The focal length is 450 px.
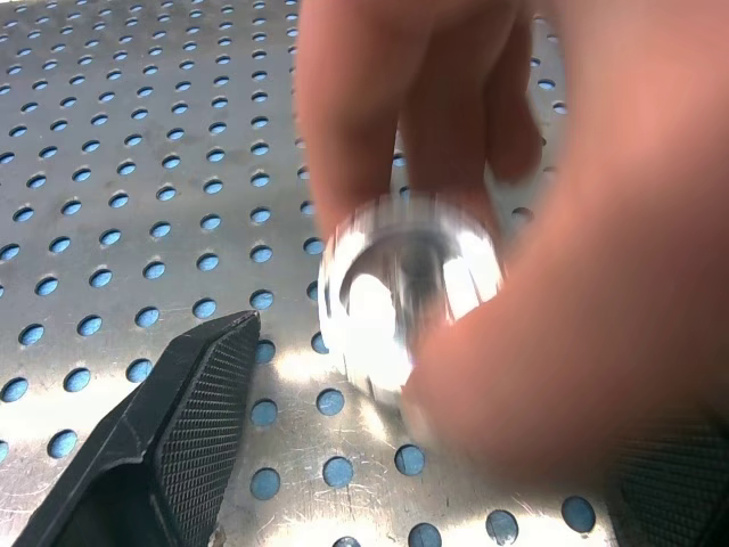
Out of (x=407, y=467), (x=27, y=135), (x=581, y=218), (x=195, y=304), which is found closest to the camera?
(x=581, y=218)

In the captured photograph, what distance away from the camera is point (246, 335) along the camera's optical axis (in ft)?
0.30

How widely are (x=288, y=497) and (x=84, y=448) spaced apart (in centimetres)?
5.6

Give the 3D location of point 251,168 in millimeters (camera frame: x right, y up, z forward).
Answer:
(-43, 41, 177)

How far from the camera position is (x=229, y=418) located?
0.08 m

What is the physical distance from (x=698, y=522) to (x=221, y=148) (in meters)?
0.18

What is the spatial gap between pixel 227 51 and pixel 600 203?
232mm

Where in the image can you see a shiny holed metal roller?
(404, 291)

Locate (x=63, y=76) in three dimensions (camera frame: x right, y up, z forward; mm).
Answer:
(-153, 101, 229)

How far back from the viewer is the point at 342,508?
0.331 feet

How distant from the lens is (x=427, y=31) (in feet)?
0.23

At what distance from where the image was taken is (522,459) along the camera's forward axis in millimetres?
51

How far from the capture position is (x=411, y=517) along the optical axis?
0.10m

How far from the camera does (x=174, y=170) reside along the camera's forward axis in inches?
7.06

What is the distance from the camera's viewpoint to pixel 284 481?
107 millimetres

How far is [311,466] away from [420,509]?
2.7 cm

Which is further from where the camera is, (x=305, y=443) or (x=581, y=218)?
(x=305, y=443)

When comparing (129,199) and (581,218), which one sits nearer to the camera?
(581,218)
